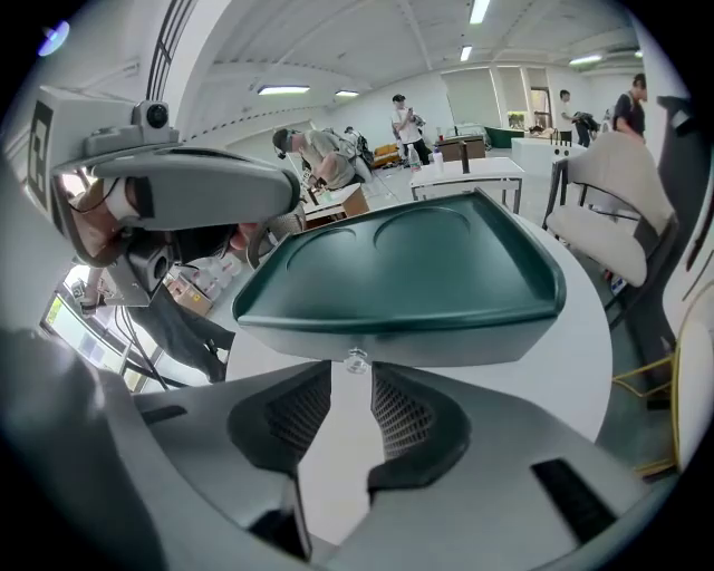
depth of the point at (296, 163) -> Approx. 13.6 ft
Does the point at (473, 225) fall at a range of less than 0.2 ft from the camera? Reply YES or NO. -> NO
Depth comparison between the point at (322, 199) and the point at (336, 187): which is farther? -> The point at (336, 187)
